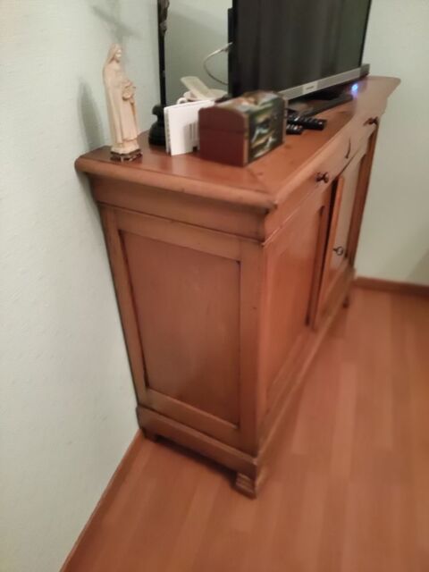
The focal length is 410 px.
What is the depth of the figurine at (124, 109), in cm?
86.6
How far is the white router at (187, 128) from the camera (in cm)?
93.6
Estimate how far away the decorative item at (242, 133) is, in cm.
91.2
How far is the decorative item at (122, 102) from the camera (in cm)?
86.6
